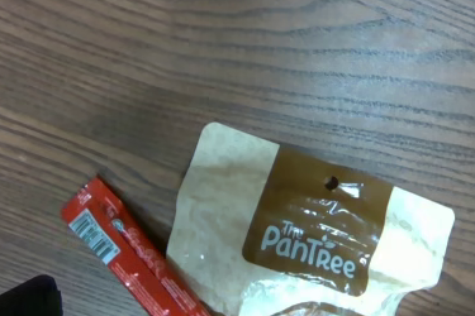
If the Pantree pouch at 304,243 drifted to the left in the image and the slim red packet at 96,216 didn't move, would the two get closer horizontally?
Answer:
Yes.
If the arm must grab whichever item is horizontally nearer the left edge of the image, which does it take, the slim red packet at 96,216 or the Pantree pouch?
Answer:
The slim red packet.
